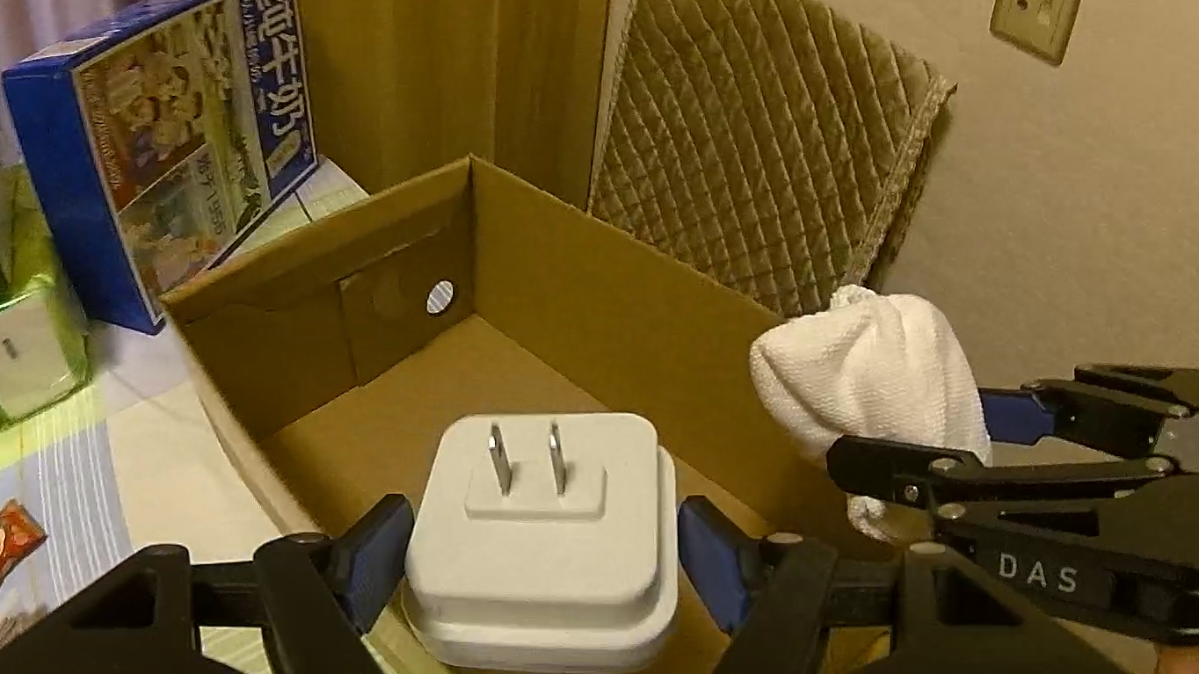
the white charger width (inches): 2.1
